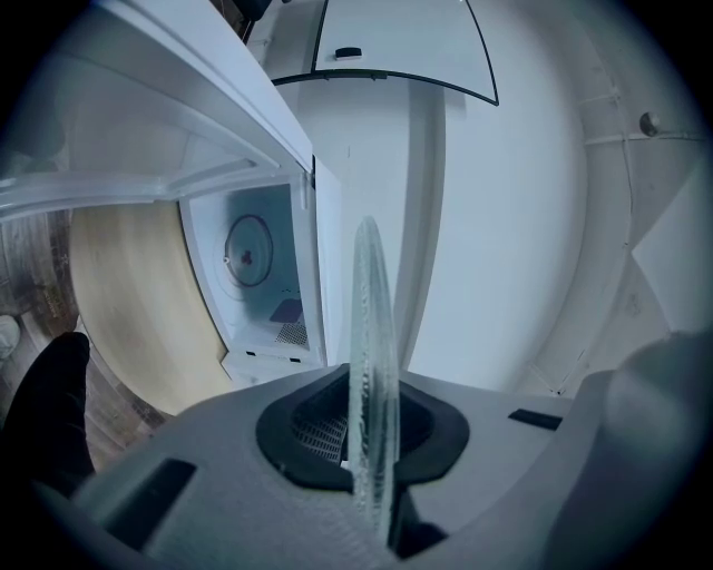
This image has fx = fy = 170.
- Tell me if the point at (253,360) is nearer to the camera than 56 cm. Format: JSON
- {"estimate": true}
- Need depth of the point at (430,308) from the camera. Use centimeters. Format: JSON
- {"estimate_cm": 96.5}
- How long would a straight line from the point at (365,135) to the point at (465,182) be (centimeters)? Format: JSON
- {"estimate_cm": 58.9}
